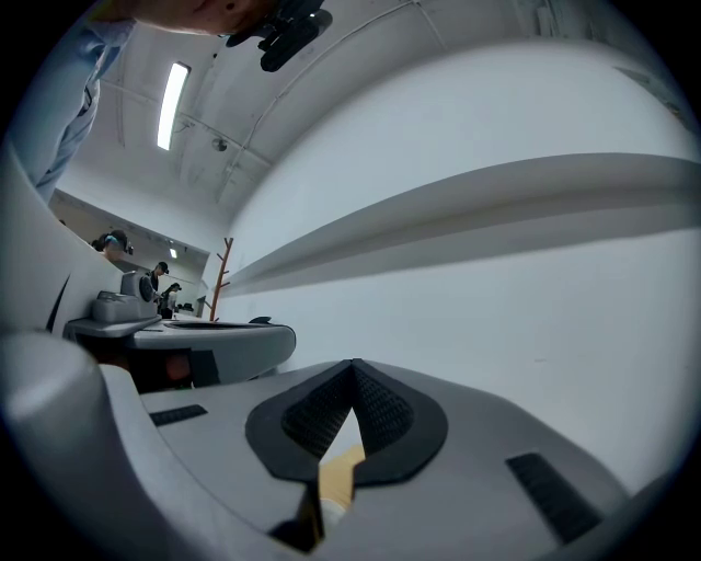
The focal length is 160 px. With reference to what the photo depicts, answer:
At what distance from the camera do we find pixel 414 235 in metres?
0.559

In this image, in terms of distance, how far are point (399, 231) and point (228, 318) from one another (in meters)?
2.029

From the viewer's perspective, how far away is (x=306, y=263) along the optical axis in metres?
0.908

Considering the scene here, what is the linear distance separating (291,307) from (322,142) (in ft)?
3.817

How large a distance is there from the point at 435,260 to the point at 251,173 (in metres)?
2.899

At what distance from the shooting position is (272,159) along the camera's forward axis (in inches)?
75.55

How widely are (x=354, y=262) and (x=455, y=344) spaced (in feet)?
1.559

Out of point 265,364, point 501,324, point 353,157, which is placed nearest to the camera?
point 265,364

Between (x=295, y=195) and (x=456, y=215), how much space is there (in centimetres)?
87.1

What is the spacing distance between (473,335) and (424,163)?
50.1 centimetres

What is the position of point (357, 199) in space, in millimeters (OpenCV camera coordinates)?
(19, -267, 535)

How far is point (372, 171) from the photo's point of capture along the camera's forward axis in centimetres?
53.7

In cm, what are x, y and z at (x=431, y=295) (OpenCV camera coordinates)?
(23.6, 5.2, 46.6)

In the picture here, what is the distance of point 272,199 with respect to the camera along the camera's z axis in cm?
123.3

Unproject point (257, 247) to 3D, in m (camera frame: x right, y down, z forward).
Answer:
(-0.656, -0.215, 1.055)

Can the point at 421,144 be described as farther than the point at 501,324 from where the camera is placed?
Yes

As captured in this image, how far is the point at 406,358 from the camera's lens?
448 mm

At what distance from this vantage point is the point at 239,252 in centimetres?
141.1

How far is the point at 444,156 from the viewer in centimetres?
37.3

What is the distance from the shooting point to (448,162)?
35.8 cm

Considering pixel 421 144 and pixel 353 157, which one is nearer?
pixel 421 144

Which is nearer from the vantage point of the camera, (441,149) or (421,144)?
(441,149)

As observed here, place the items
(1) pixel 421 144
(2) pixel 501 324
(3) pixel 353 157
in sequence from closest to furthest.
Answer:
1. (2) pixel 501 324
2. (1) pixel 421 144
3. (3) pixel 353 157
